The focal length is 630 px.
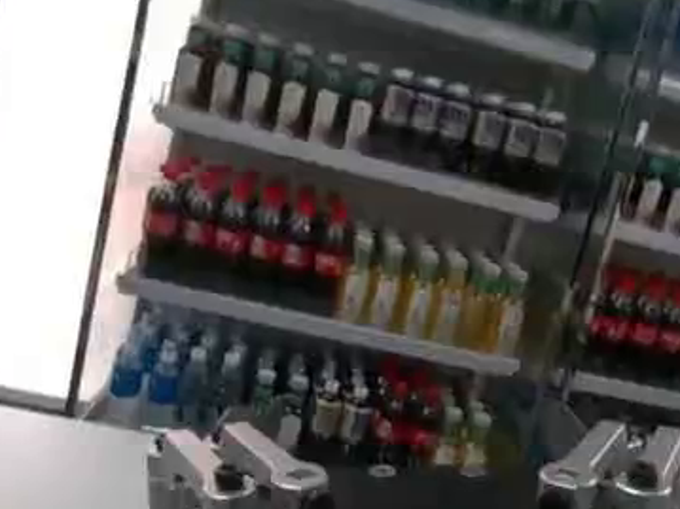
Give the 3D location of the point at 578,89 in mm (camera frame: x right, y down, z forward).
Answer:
(549, -378, 1401)

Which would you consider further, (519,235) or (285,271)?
(519,235)

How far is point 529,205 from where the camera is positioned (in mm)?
1357

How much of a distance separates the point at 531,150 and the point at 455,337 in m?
0.45

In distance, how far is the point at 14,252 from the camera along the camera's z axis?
6.344 feet

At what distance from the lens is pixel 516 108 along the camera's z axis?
4.484 ft

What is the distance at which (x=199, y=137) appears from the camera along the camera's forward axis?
5.231 ft

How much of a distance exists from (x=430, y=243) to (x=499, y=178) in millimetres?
215

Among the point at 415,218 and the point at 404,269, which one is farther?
the point at 415,218

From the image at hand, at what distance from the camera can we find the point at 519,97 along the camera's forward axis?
1.58 metres

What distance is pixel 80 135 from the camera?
1.89 meters

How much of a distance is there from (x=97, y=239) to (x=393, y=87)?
668mm

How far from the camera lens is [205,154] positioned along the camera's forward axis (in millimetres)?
1609

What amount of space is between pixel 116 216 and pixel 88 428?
81.7 cm

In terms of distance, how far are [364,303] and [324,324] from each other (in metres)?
0.10

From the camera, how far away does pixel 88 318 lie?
4.048ft

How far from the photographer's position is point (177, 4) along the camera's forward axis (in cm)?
125.2

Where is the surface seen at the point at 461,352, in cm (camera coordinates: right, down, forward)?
(26.7, 21.5, 135.4)

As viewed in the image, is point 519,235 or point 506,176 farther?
point 519,235

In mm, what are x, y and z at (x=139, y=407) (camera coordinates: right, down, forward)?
(-422, 325, 1348)

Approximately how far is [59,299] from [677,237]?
1.74 meters
